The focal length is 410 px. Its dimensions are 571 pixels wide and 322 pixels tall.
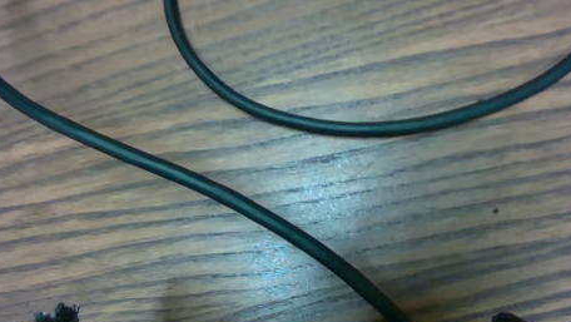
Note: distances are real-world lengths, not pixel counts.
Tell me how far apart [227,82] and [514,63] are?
96mm

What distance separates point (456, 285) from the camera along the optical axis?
4.73 inches

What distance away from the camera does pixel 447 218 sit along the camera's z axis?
12.5 centimetres

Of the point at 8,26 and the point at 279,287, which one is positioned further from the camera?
the point at 8,26

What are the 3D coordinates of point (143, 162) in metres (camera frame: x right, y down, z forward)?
(-0.037, 0.000, 0.108)

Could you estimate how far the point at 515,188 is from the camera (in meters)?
0.124

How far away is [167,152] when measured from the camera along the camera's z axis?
144mm

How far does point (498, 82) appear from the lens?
0.132m

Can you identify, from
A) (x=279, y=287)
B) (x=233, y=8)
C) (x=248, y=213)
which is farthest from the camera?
(x=233, y=8)

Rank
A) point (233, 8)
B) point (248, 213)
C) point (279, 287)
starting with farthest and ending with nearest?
point (233, 8) → point (279, 287) → point (248, 213)

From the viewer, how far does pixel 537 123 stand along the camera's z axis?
128 millimetres

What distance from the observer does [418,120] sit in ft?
0.423

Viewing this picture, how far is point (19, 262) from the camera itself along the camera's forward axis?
0.467ft

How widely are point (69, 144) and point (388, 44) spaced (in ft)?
0.393

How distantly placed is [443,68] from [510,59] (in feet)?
0.070

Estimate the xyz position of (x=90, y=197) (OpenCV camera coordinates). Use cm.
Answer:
(-6.9, 1.3, 14.4)

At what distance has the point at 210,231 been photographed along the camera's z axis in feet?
0.443

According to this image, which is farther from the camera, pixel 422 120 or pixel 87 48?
pixel 87 48

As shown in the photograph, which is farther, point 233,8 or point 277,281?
point 233,8

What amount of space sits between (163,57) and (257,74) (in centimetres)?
3.7

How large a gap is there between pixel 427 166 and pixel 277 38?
69 mm

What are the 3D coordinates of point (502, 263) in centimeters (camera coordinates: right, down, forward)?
(6.6, 3.1, 12.0)
